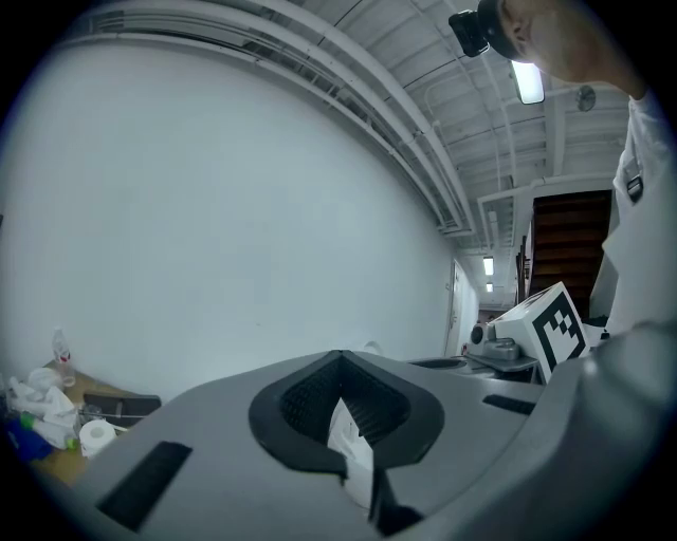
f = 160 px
What's the z-distance of the surface at [441, 165] from the camera? (in centimetres)
=> Approximately 121.6cm.
i need the depth for the surface at [329, 292]
(in centimetres)
=> Approximately 86.9cm.
Need to know if the surface at [439, 175] is further from the camera than the surface at [218, 304]. Reply YES or NO.
=> YES.
